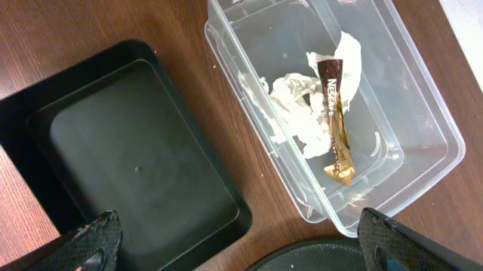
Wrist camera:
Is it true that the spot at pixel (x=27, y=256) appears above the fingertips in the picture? No.
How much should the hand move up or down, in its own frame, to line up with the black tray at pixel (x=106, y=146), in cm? The TCP, moving up or down in the tool frame to center on the black tray at pixel (x=106, y=146), needs to go 8 centimetres down.
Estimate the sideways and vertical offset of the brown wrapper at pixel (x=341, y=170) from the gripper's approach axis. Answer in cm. Move the gripper 14 centimetres to the right and 12 centimetres down.
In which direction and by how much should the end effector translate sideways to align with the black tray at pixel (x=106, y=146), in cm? Looks like 17 centimetres to the left.
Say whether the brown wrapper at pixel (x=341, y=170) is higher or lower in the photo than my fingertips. In the photo, the brown wrapper at pixel (x=341, y=170) appears higher than the fingertips.
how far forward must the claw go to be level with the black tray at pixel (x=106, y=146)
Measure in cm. Roughly 20 centimetres.
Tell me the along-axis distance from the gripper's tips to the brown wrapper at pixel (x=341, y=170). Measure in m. It's 0.21 metres.
